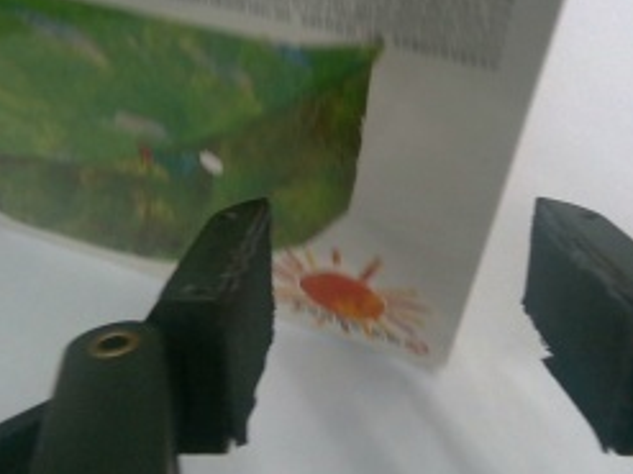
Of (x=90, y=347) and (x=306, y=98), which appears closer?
(x=90, y=347)

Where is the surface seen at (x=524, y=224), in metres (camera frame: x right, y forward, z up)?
(0.068, 0.178, 0.004)

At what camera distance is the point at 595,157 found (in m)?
0.191

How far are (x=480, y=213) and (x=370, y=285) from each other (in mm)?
46

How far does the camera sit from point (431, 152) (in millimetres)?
110

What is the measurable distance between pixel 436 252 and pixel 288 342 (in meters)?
0.057

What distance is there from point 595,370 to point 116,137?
120 mm

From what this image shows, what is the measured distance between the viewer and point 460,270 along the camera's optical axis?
0.129m

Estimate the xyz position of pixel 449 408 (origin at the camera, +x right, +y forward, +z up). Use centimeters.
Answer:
(3.6, 14.9, -4.6)

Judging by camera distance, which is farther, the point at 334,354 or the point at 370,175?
the point at 334,354

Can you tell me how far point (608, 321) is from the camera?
0.073 meters

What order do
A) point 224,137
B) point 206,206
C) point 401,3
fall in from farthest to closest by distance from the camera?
1. point 206,206
2. point 224,137
3. point 401,3

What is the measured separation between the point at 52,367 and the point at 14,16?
0.094 metres

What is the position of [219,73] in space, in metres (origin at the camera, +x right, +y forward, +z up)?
(-0.021, 0.118, 0.035)

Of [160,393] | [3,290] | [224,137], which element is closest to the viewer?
[160,393]

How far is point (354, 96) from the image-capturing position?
4.27 inches

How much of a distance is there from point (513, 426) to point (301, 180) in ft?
0.289

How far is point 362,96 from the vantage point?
108 mm

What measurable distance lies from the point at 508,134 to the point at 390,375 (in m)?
0.080

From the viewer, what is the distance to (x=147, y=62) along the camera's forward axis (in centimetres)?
12.4

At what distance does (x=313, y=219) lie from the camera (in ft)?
0.403

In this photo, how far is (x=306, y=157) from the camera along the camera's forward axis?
0.119 metres

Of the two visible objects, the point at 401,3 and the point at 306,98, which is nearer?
the point at 401,3
